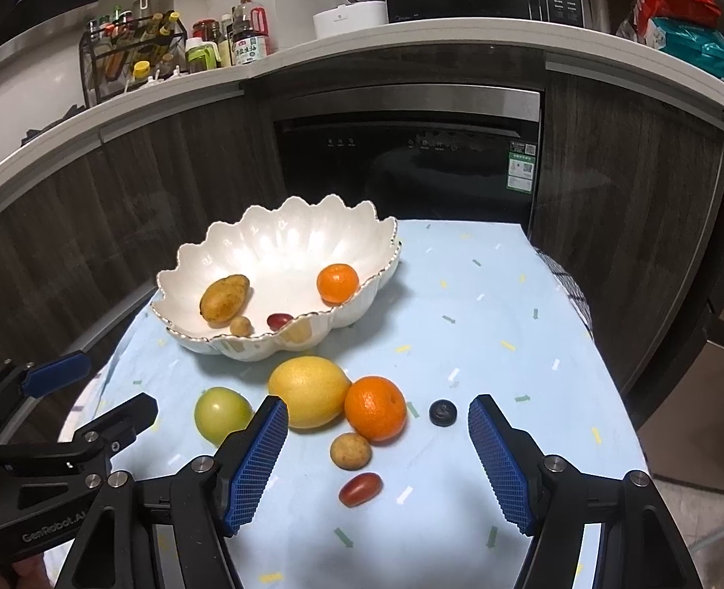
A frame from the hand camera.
**Could you tell me how far apart point [155, 91] and point [311, 510] really are? [meters] A rough figure will do. Digits only.**
0.69

**Of the two, point [625, 239] and point [311, 510], which one is farther back?**
point [625, 239]

**How far does the camera sit from point [622, 238]? [meters] A rough figure will do. Digits only.**
0.38

